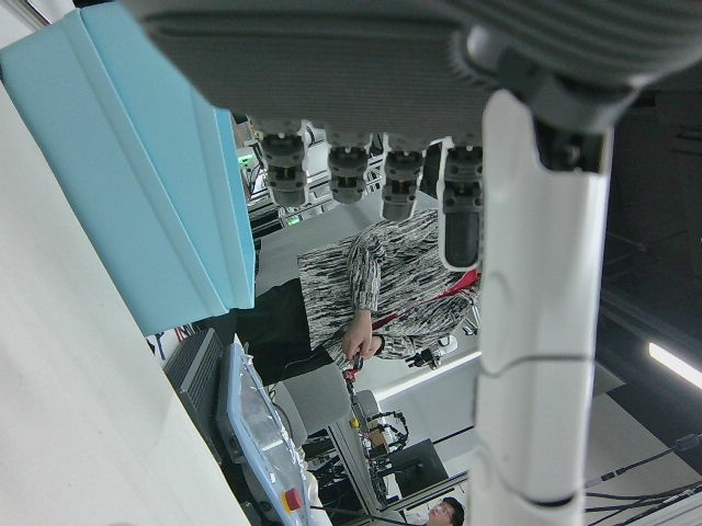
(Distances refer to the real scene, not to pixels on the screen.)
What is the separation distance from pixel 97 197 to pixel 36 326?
0.560 ft

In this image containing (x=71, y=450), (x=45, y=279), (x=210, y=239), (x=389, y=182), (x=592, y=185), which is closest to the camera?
(x=592, y=185)

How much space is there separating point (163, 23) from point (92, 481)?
372mm

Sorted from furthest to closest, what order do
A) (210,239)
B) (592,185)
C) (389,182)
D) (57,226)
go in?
(210,239)
(57,226)
(389,182)
(592,185)

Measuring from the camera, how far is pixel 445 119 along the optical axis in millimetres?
89

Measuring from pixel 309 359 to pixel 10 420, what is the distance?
1.352m

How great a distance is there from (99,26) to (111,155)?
0.113 m

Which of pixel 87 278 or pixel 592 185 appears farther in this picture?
pixel 87 278

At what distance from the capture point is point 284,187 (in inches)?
7.73

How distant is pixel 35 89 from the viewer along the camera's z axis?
1.505 feet

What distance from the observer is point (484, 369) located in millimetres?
92

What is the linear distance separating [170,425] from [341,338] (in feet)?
3.677

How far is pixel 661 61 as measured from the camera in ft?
0.198

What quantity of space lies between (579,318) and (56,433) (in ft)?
1.185

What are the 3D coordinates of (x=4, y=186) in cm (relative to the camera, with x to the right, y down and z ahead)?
(-26.9, -5.7, 39.0)

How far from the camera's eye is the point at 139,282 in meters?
0.520

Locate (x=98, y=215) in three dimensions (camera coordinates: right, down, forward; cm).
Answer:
(-24.9, -4.5, 49.5)

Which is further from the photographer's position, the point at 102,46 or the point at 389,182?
the point at 102,46

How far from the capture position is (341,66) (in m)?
0.076

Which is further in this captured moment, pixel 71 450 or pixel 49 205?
pixel 49 205

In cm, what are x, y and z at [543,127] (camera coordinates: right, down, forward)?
(2.7, -1.9, 7.3)

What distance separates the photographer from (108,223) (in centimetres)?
49.8

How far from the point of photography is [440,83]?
7.9cm
